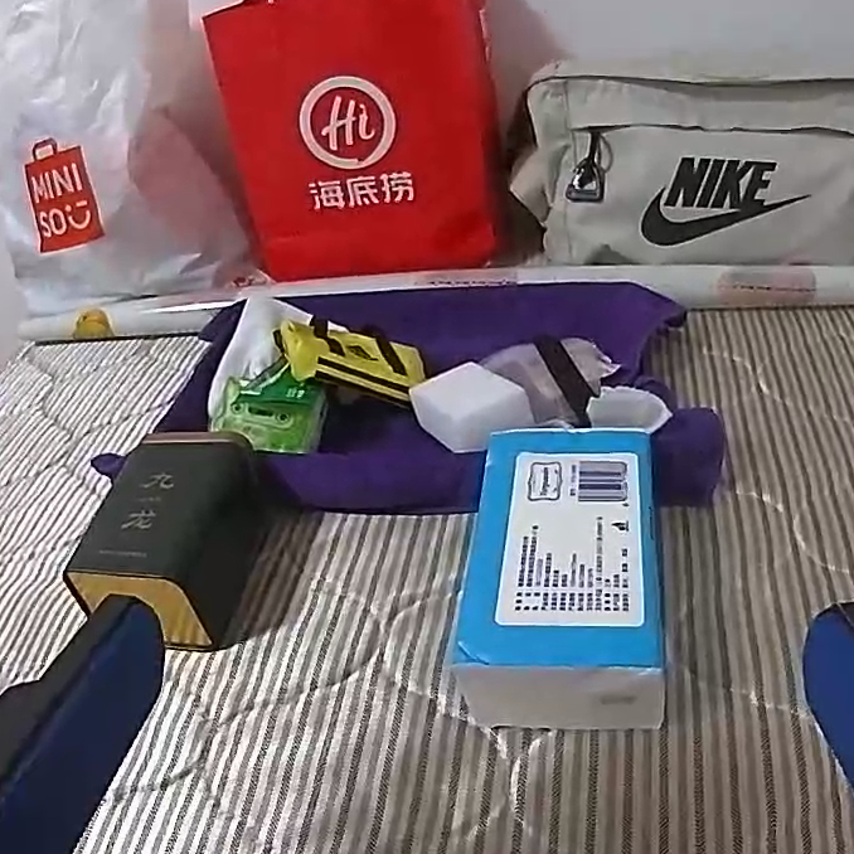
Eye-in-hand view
1. Identify whichever of the blue tissue pack and the purple cloth located at 374,462 lies farther from the camera.
the purple cloth
2. the blue tissue pack broader than 2 in
(yes/no)
yes
